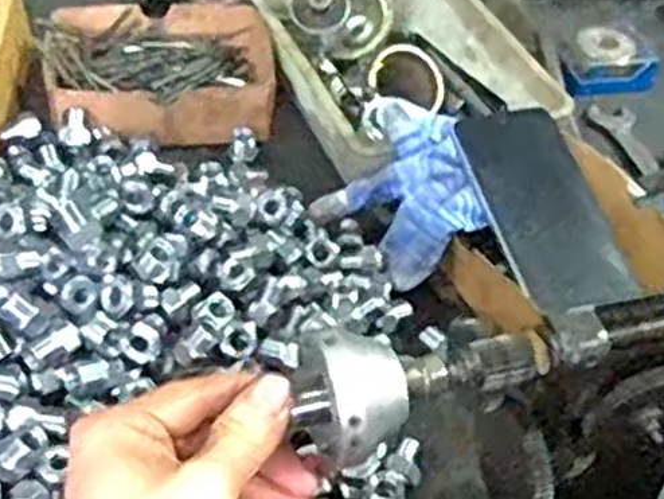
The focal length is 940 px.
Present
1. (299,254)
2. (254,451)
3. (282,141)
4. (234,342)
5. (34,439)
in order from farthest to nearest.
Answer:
1. (282,141)
2. (299,254)
3. (234,342)
4. (34,439)
5. (254,451)

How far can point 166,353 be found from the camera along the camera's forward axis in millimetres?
533

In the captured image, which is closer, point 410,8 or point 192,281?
point 192,281

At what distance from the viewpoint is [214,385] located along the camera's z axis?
1.142 feet

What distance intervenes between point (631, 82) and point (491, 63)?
0.449 feet

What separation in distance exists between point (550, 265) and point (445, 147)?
105 millimetres

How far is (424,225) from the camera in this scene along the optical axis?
611 mm

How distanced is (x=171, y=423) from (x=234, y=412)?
0.92 inches

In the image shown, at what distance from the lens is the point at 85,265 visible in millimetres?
530

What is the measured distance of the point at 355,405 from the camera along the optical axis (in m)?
0.34

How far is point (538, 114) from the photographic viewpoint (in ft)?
2.17

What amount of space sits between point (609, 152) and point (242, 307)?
36.3cm

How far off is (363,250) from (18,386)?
24.4cm

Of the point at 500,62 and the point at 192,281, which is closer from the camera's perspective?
the point at 192,281

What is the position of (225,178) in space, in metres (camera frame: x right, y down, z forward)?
(-0.077, -0.051, 0.672)

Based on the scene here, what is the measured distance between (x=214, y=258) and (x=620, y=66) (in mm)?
429

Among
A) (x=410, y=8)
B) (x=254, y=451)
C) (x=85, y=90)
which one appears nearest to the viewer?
(x=254, y=451)

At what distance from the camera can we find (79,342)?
1.671ft

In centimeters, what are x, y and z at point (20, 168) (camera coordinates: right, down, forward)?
(-21.4, -5.5, 63.9)

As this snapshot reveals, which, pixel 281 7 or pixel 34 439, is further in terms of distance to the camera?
pixel 281 7

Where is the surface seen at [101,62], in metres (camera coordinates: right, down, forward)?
(-0.182, -0.146, 0.739)

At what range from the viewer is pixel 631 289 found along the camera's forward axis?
0.61 metres

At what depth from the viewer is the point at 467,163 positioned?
63.1cm
